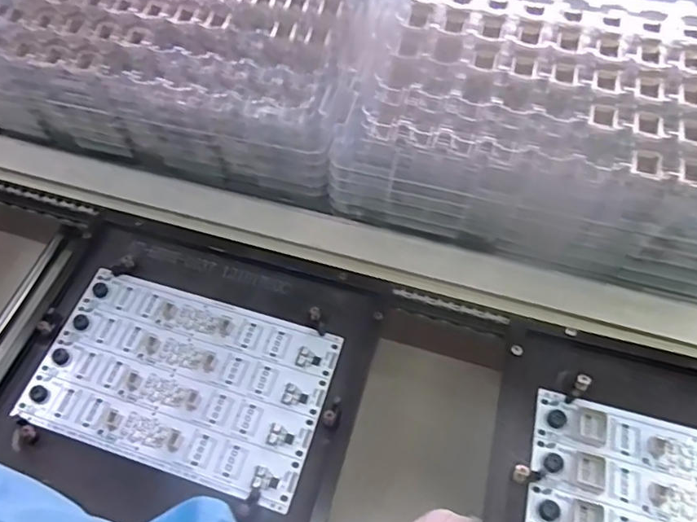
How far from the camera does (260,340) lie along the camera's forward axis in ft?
1.375

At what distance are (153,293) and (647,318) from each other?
38.2cm

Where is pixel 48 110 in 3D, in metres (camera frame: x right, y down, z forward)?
(-0.274, -0.137, 0.492)

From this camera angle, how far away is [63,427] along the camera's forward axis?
380 millimetres

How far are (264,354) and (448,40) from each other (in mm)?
287

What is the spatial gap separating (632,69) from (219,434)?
40.3 cm

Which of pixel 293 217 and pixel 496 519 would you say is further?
pixel 293 217

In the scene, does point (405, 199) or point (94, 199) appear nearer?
point (405, 199)

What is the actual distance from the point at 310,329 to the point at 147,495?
16.7 cm

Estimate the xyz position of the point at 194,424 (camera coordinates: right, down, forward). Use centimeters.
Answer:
(-10.8, 11.5, 38.4)

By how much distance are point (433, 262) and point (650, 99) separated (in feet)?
0.631

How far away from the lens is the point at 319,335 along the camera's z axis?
421 mm

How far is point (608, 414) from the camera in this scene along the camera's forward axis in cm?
38.6

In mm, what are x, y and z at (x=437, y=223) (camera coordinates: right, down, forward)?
(68, -29, 444)

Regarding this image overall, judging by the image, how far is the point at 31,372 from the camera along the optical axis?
0.396 metres

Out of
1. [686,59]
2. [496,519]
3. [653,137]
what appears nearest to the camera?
[496,519]

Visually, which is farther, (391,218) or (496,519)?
(391,218)

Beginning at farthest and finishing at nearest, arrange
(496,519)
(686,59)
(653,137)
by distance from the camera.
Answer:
(686,59) → (653,137) → (496,519)

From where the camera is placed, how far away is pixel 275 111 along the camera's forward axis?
43.1 cm

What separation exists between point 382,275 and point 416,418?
136 mm

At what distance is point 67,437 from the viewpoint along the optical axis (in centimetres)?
37.4

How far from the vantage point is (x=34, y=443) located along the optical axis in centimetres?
36.8

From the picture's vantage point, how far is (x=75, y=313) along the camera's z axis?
1.388 ft
